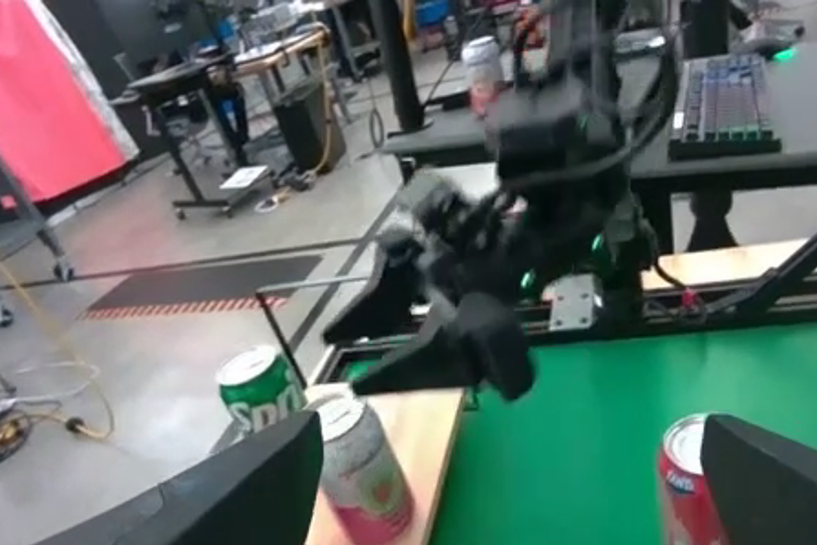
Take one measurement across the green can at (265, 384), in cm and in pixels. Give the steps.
Real span: about 6.3 cm
Edge pixels: (224, 405), (291, 371)
Span in the image = sqrt((291 - 224)^2 + (405 - 371)^2) = 75 px
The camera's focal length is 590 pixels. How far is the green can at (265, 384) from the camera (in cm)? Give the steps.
Distance from the camera = focal length * real span / span in the image = 590 * 6.3 / 75 = 49.6 cm
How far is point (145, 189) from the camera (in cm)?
518.0
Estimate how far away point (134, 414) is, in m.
2.409
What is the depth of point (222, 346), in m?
2.675
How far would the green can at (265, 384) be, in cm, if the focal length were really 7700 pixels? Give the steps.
Distance from the camera = focal length * real span / span in the image = 7700 * 6.3 / 75 = 646.8 cm
